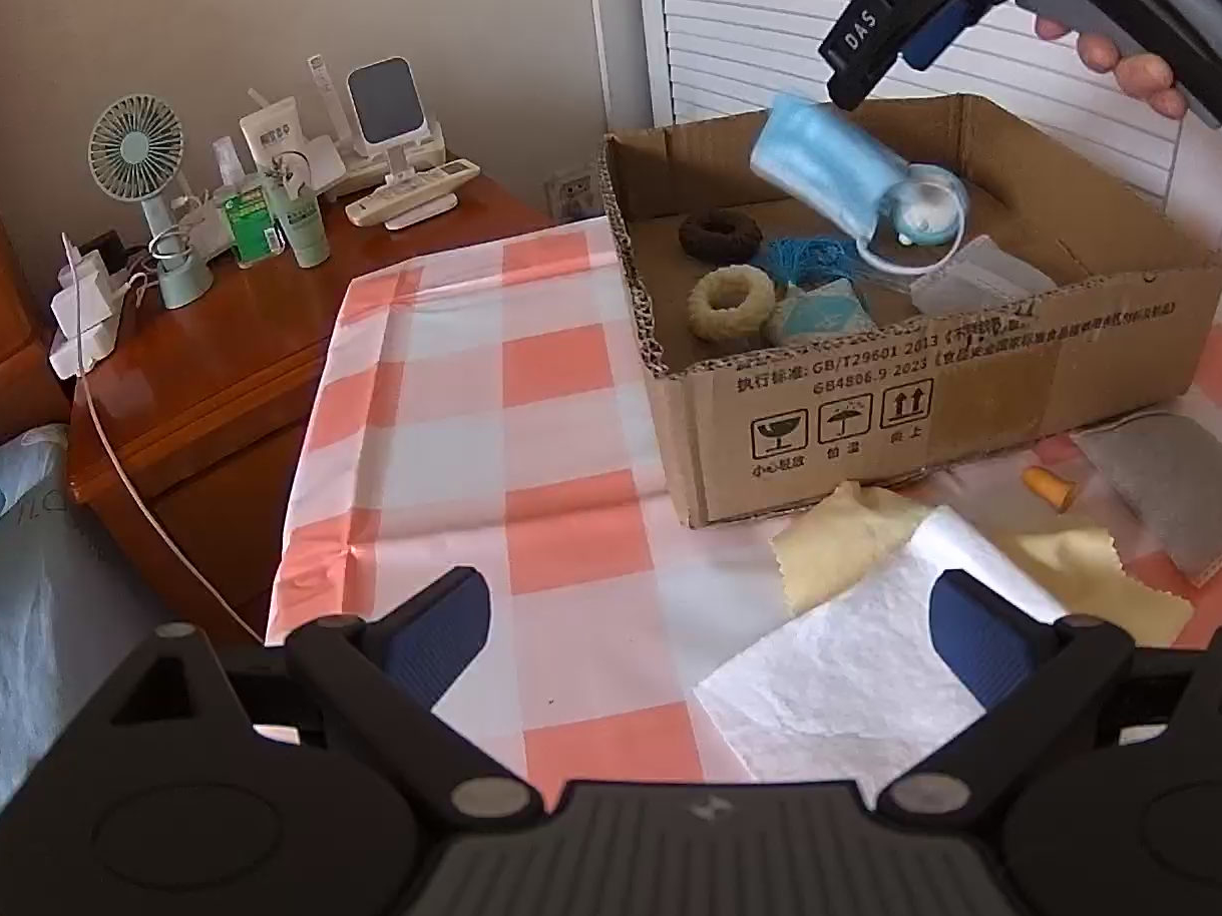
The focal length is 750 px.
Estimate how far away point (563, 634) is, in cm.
25.6
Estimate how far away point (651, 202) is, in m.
0.455
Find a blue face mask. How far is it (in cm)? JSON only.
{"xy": [810, 150], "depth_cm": 36.9}
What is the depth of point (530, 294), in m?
0.430
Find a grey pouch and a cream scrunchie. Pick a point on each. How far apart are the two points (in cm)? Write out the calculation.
Grey pouch: at (1167, 467), depth ≈ 26.6 cm
Cream scrunchie: at (744, 286), depth ≈ 34.6 cm
Difference in the image plane ≈ 19.0 cm
Depth difference = 34.6 − 26.6 = 8.0 cm
Distance = √(difference in the image plane² + depth difference²) = √(19.0² + 8.0²) = 20.6 cm
